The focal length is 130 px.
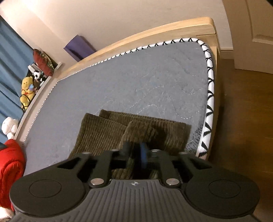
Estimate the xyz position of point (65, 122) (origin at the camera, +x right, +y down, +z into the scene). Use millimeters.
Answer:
(-336, 31, 544)

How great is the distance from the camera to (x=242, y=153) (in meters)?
0.43

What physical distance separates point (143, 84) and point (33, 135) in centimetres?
112.9

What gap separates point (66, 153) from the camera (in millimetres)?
404

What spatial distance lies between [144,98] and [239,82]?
0.69 m

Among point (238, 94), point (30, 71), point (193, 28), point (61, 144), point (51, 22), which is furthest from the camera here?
point (30, 71)

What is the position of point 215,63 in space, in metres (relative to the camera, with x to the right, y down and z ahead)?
(0.214, -0.139, 0.274)

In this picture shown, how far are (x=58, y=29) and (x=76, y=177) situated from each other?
165.8cm

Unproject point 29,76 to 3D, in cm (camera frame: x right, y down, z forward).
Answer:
(-139.3, -52.1, 119.7)

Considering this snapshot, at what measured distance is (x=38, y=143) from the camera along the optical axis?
0.67 meters

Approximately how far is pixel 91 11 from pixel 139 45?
2.467ft

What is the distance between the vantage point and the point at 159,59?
38.5cm

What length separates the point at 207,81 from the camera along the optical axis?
240 mm

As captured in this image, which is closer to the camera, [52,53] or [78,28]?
[78,28]

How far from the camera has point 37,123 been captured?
3.078 feet

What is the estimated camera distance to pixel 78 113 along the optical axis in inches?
19.79

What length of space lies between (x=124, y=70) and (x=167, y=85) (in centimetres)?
22.8

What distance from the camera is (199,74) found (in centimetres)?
26.3

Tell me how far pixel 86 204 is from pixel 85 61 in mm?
895

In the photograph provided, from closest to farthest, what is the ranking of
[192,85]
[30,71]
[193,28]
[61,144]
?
[192,85]
[193,28]
[61,144]
[30,71]

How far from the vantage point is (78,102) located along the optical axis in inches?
22.12
